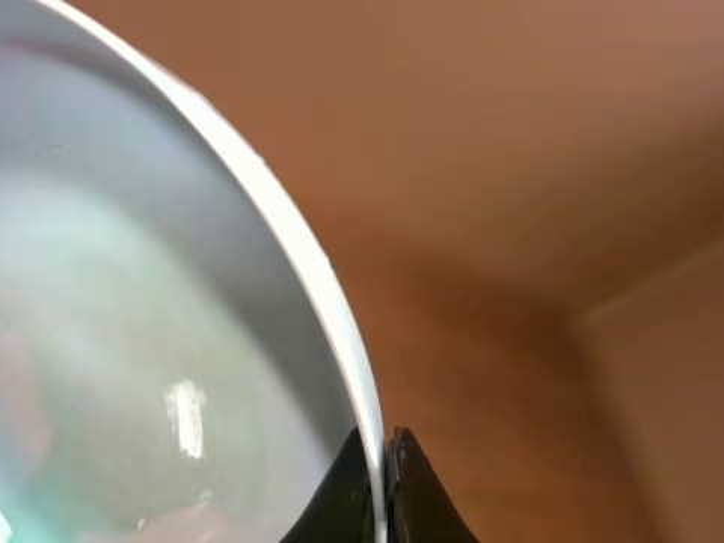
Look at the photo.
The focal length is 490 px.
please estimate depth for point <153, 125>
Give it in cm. 10.8 centimetres.
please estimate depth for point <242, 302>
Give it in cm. 11.2 centimetres.
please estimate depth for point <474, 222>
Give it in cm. 66.4 centimetres.
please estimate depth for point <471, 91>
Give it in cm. 50.0 centimetres.
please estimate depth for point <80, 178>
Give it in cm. 12.0 centimetres.
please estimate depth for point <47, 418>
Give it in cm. 13.1 centimetres.
